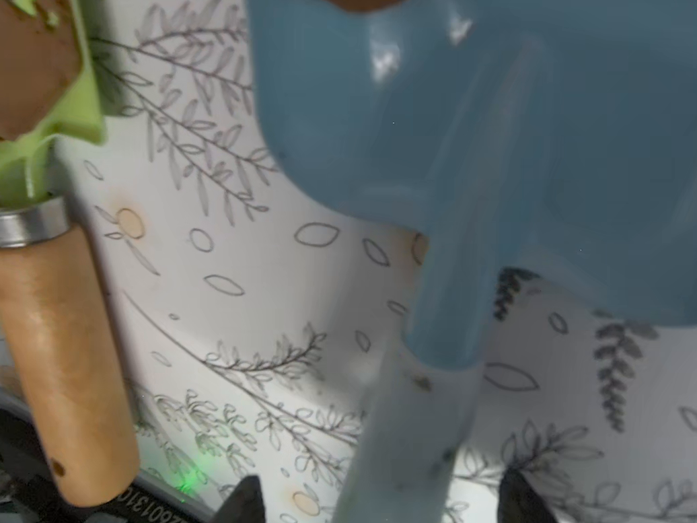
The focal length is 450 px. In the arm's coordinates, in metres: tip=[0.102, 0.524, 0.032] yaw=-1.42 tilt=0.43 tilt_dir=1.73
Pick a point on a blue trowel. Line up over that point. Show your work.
Blue trowel: at (633, 113)
Going straight down, the gripper lands at: (379, 500)
Error right in the picture ≈ 0.031 m
Error up in the picture ≈ 0.075 m
Picture right, in the arm's axes = (cos(yaw), sin(yaw)) = (cos(-1.42), sin(-1.42)) = (0.150, -0.989)
Picture up, in the arm's axes = (-sin(yaw), cos(yaw)) = (0.989, 0.150)
Move = error right × picture right + error up × picture up = 0.031 × (0.150, -0.989) + 0.075 × (0.989, 0.150) = (0.079, -0.019) m
New position = tip + move = (0.102, 0.524) + (0.079, -0.019) = (0.181, 0.505) m
Distance to move = √(0.079² + (-0.019)²) = 0.081 m
Lined up to begin with (within 0.02 m)? 0.081 ≥ 0.02, so no
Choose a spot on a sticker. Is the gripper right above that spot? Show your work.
Sticker: at (156, 522)
Going straight down, the gripper lands at: (379, 500)
Error right in the picture ≈ -0.094 m
Error up in the picture ≈ -0.076 m
Picture right, in the arm's axes = (cos(yaw), sin(yaw)) = (cos(-1.42), sin(-1.42)) = (0.150, -0.989)
Picture up, in the arm's axes = (-sin(yaw), cos(yaw)) = (0.989, 0.150)
Move = error right × picture right + error up × picture up = -0.094 × (0.150, -0.989) + (-0.076) × (0.989, 0.150) = (-0.089, 0.082) m
New position = tip + move = (0.102, 0.524) + (-0.089, 0.082) = (0.013, 0.606) m
Distance to move = √((-0.089)² + 0.082²) = 0.121 m
Lined up (within 0.02 m)? 0.121 ≥ 0.02, so no
